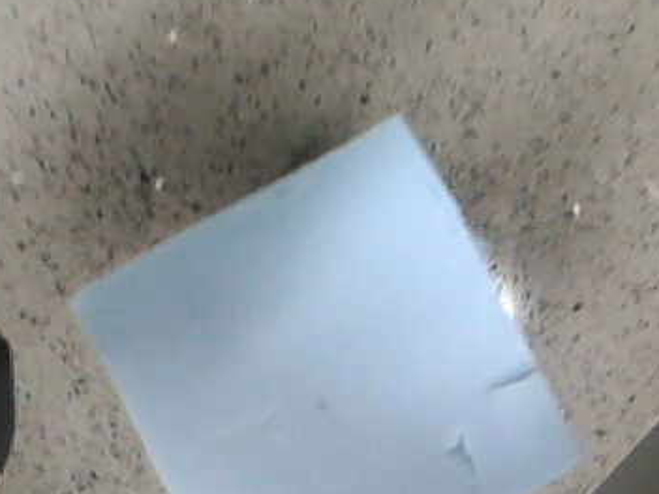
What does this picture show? A pale blue, square-cornered sheet that looks like paper, with a couple of small creases or tears, lies on a speckled beige-grey surface.
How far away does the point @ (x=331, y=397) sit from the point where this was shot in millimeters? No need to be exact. 142 mm
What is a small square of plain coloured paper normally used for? It is normally used for writing short notes or for folding into shapes.
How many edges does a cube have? A cube has twelve edges.
